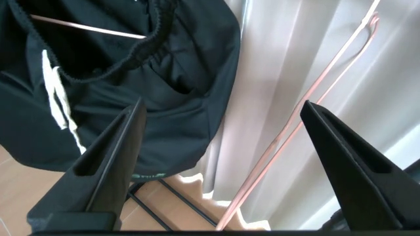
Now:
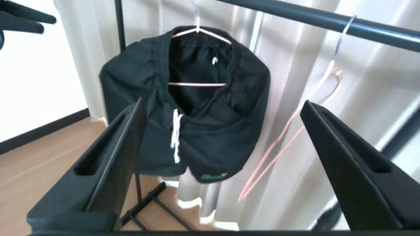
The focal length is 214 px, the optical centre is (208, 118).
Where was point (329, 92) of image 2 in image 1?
[355, 52]
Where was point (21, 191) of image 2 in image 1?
[18, 172]
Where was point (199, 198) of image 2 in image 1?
[200, 174]
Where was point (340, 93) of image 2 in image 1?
[368, 51]
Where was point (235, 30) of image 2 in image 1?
out of view
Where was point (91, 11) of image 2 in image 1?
out of view
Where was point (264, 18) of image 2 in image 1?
out of view
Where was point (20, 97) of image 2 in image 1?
out of view
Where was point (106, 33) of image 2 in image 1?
out of view
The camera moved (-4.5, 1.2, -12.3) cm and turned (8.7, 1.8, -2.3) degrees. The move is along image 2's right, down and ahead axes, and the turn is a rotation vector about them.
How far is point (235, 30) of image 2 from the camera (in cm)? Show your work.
Match in image 1: out of view, so can't triangulate
Depth ≈ 61.3 cm
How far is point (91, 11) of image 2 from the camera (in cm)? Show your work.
Match in image 1: out of view, so can't triangulate
Depth ≈ 111.9 cm
